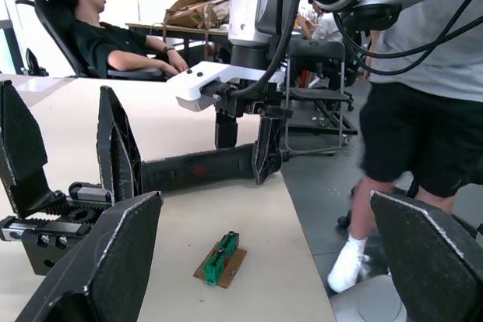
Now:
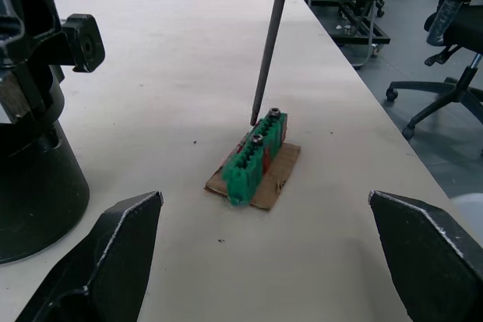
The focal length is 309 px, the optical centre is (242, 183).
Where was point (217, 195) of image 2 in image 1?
[200, 279]
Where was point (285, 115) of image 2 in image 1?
[238, 234]
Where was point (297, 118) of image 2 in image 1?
[247, 232]
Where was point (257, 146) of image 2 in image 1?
[221, 254]
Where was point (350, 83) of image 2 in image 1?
[285, 206]
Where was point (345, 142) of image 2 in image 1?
[273, 247]
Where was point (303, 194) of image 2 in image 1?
[245, 279]
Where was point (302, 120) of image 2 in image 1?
[251, 233]
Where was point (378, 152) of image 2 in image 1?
[291, 254]
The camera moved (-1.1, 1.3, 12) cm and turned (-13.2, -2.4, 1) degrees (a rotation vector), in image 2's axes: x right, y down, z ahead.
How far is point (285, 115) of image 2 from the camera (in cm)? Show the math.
Match in image 1: (238, 234)
Lens distortion: small
Without the rotation = (238, 234) rotated by (13.2, 2.4, -1) degrees = (251, 162)
Disparity in y = 162 - 115 = 47 px
Pixels from centre = 162 - 183 = -21 px
Depth = (focal length * move down - pixels from centre * move ahead) / disparity = (309 * 1.3 - (-21) * 12) / 47 = (401.7 - (-252)) / 47 = 653.7 / 47 = 13.9 cm
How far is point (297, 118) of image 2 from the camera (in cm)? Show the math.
Match in image 1: (247, 232)
Lens distortion: small
Without the rotation = (247, 232) rotated by (13.2, 2.4, -1) degrees = (260, 160)
Disparity in y = 160 - 118 = 42 px
Pixels from centre = 160 - 183 = -23 px
Depth = (focal length * move down - pixels from centre * move ahead) / disparity = (309 * 1.3 - (-23) * 12) / 42 = (401.7 - (-276)) / 42 = 677.7 / 42 = 16.1 cm
